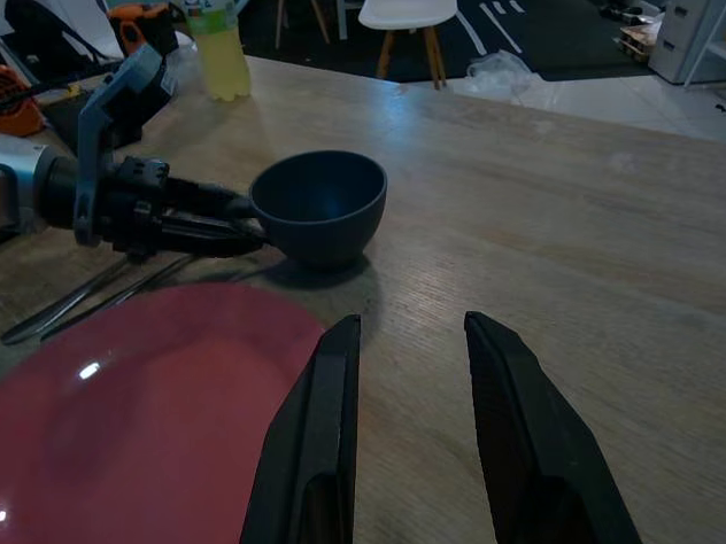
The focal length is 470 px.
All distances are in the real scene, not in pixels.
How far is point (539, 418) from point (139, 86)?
25.2cm

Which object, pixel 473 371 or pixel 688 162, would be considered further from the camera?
pixel 688 162

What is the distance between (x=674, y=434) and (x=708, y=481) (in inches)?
0.87

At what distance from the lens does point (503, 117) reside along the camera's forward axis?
0.478 m

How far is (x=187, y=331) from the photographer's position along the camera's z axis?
28.8 cm

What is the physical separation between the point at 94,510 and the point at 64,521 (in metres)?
0.013

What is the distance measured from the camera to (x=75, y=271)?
36.0 centimetres

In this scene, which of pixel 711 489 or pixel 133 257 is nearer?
pixel 711 489

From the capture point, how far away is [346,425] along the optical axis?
0.072m

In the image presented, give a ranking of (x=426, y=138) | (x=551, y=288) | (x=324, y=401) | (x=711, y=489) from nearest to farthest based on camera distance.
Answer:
(x=324, y=401), (x=711, y=489), (x=551, y=288), (x=426, y=138)

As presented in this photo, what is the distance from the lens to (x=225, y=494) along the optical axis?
21.9 cm

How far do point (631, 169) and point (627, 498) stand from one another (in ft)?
0.926

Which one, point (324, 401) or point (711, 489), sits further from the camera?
point (711, 489)

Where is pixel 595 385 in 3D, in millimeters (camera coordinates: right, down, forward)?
(122, 59, 242)

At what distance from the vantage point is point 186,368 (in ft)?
0.893

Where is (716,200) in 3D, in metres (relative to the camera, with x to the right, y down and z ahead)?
(0.265, -0.054, 0.344)

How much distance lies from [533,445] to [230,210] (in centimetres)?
28.2

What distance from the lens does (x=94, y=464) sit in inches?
9.32

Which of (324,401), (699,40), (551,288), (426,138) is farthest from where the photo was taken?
(699,40)

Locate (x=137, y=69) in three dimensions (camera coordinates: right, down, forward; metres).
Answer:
(-0.117, -0.105, 0.236)

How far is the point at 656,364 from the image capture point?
0.814ft

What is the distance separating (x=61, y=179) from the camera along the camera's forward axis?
0.268m

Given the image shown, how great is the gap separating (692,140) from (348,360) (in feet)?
1.509
